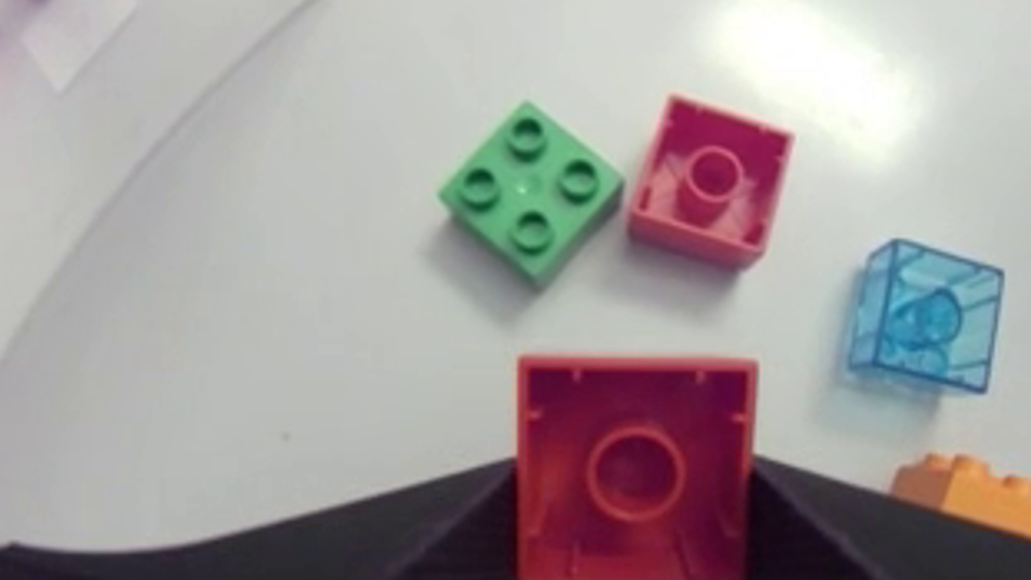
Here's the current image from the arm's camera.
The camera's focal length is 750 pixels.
**Question:** Picture-wise, is the green brick at (x=532, y=183) up or down from the red brick at (x=638, y=472)?
**Answer:** Up

**Question:** Is the green brick at (x=532, y=183) under 8cm across?
**Answer:** Yes

**Question:** quick depth q: does the red brick at (x=638, y=472) need to go farther from the cam or closer to the cam to get to the green brick at (x=532, y=183)?
**Answer:** Farther

**Question:** In image coordinates, must the green brick at (x=532, y=183) move up or down to reach the orange brick at (x=972, y=495)?
**Answer:** Down

**Question:** relative to the orange brick at (x=972, y=495), is the green brick at (x=532, y=183) left or right in the picture?
**Answer:** Left

**Question:** The red brick at (x=638, y=472) doesn't move. Which way, right or left, does the orange brick at (x=972, y=495) need to travel in the image to reach it?
**Answer:** Left

